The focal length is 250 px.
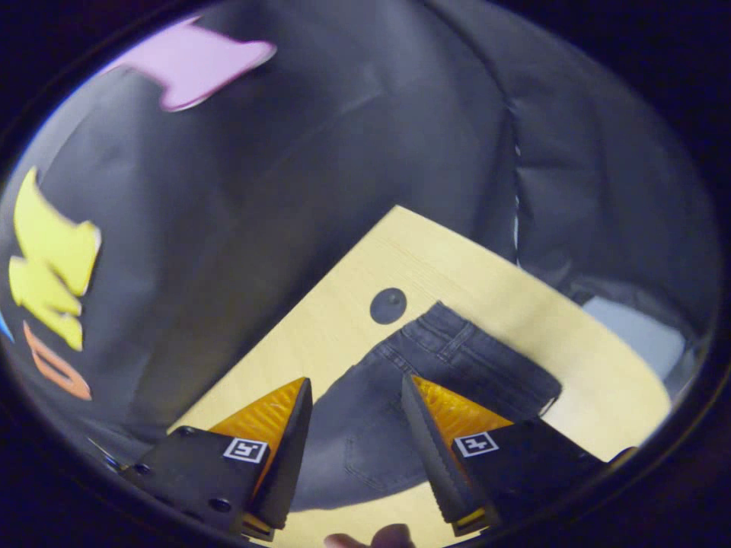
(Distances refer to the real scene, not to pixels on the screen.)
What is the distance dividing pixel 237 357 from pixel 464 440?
1.738ft

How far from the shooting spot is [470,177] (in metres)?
0.449

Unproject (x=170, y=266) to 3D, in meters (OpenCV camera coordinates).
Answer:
(-0.294, -0.017, 0.282)

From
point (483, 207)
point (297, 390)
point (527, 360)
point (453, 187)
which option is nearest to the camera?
point (297, 390)

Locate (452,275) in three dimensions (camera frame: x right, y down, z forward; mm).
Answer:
(108, 1, 287)

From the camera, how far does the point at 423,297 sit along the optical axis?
29.5cm

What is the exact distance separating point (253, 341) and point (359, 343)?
27.8cm

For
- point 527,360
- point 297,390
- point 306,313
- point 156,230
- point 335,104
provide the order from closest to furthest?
point 297,390, point 527,360, point 156,230, point 335,104, point 306,313

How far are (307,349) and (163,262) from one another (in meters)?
0.276

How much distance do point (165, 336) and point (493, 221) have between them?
2.790 ft

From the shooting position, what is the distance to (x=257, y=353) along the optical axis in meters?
0.423

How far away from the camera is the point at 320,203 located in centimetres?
37.8

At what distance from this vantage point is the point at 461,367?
20.7 centimetres

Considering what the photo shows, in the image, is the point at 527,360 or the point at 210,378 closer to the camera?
the point at 527,360

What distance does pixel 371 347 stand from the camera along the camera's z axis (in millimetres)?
296

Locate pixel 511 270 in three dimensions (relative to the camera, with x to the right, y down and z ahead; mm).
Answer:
(167, -6, 243)

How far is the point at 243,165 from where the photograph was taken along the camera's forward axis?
0.277 metres

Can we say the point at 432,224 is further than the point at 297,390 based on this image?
Yes

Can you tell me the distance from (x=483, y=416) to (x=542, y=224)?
0.782 m

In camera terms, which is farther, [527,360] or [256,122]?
[256,122]

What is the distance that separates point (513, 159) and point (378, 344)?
0.617 meters

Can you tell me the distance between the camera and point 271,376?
0.368 m

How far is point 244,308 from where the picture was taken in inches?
15.90
